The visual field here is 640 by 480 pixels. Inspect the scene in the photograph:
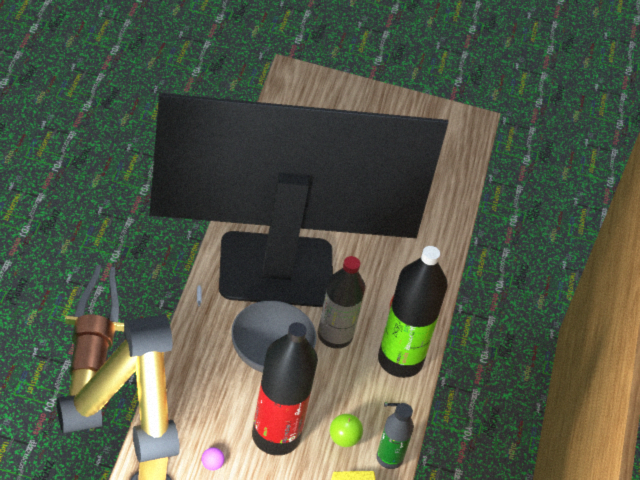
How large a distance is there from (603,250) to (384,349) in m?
0.772

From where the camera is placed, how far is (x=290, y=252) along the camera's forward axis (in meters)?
3.021

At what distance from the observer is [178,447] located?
259.4 centimetres

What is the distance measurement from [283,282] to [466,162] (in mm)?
538

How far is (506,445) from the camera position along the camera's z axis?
12.215ft

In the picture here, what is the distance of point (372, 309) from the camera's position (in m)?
3.077

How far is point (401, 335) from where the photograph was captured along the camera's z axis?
2.891 m

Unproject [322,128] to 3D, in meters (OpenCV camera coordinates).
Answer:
(0.004, -0.196, 2.808)

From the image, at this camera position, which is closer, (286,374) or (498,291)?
(286,374)

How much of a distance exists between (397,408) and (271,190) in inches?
18.73

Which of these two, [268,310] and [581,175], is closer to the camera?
[268,310]

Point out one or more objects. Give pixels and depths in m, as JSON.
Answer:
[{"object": "ball", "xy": [213, 458], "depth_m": 2.765}]

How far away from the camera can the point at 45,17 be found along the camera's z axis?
4460 mm

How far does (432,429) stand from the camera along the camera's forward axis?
3725mm

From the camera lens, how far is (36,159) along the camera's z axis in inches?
161.77

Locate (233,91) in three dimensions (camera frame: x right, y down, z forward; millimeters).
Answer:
(-236, -406, 4368)

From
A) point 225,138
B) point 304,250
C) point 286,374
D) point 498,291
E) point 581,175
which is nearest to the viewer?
point 286,374

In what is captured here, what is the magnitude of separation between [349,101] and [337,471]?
961mm
